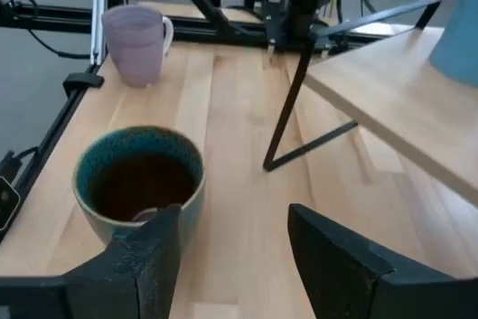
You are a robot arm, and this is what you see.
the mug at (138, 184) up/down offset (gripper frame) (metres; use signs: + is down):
0.066
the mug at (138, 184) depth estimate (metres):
0.292
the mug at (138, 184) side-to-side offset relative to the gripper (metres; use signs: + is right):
-0.083
